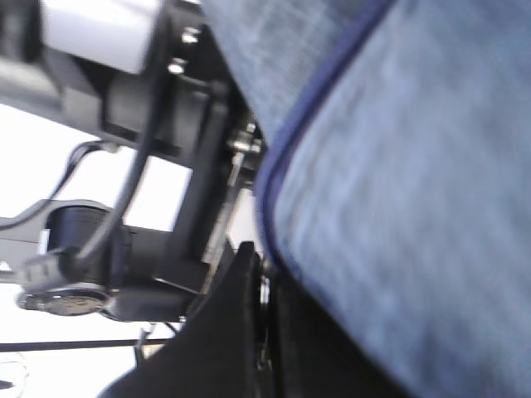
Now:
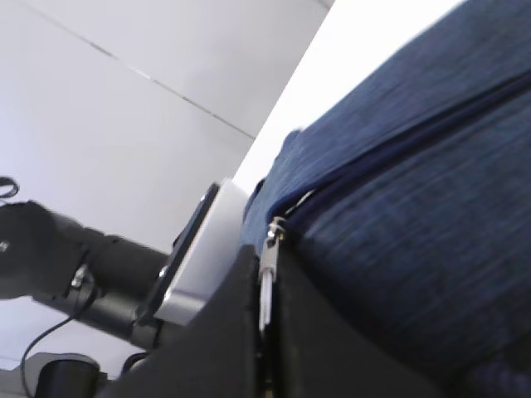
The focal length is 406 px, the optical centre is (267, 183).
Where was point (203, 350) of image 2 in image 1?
on the gripper
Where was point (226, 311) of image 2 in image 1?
on the gripper
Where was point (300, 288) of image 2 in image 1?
on the gripper
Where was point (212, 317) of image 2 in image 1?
on the gripper
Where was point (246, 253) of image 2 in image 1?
on the gripper
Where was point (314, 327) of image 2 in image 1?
on the gripper
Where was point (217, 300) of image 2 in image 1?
on the gripper
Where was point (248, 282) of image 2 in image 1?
on the gripper
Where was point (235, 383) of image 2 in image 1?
on the gripper
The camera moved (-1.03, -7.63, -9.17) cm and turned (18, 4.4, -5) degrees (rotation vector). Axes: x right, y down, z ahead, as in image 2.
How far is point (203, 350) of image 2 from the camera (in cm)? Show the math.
Same point in image 1: it moves with the camera, so can't triangulate
Depth by eye ≈ 6.8 cm
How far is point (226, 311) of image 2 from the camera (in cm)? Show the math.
Same point in image 1: it moves with the camera, so can't triangulate
Depth by eye ≈ 8.1 cm
